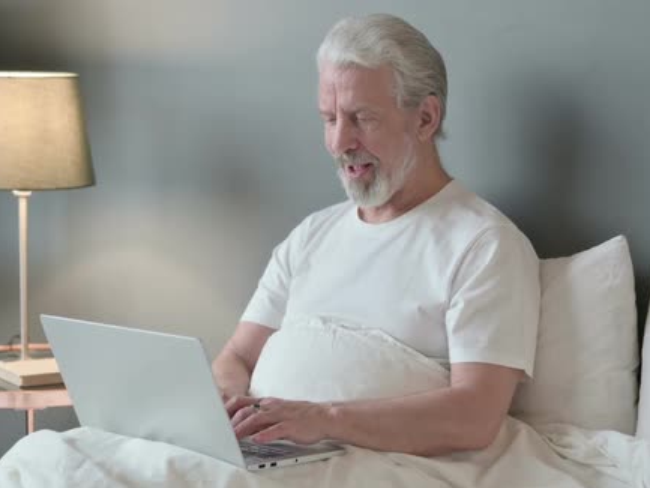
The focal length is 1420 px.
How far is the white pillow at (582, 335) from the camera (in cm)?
222.7
